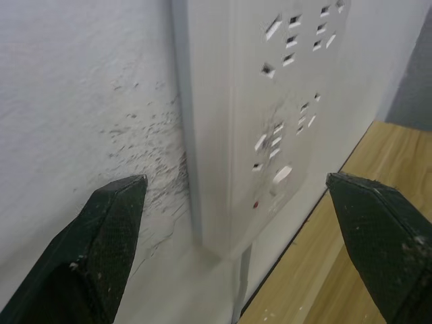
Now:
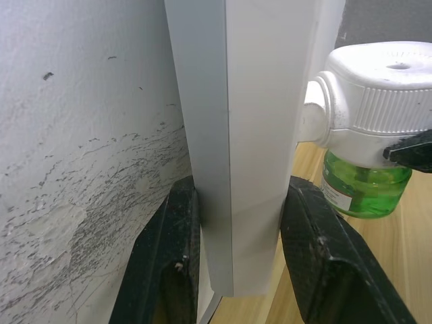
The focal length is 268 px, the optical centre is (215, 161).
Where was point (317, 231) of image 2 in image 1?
on the gripper
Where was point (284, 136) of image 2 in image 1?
moved
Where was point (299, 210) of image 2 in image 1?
on the gripper
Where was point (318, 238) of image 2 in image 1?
on the gripper
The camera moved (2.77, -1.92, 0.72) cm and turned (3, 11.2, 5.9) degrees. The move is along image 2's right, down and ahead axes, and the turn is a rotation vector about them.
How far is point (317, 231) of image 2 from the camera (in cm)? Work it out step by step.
Match in image 1: it moves with the camera, so can't triangulate
Estimated depth: about 6.3 cm
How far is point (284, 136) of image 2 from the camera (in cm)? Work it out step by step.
Match in image 1: it moved, so can't triangulate
Estimated depth: about 6.7 cm
